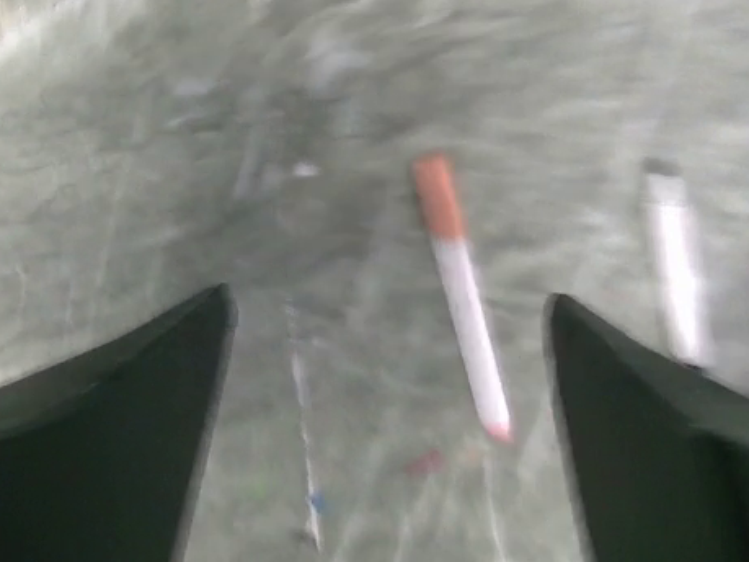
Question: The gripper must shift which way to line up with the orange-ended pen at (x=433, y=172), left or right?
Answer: Right

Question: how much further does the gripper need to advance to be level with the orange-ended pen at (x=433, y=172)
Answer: 8cm

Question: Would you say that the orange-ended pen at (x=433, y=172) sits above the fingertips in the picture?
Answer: Yes

